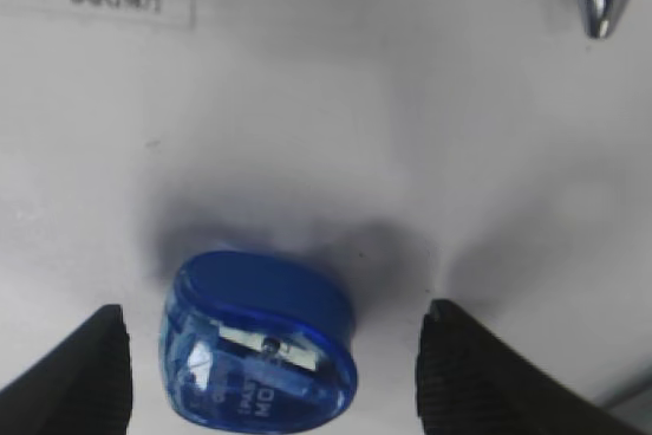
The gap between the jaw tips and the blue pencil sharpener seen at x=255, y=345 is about 1.0 centimeters.
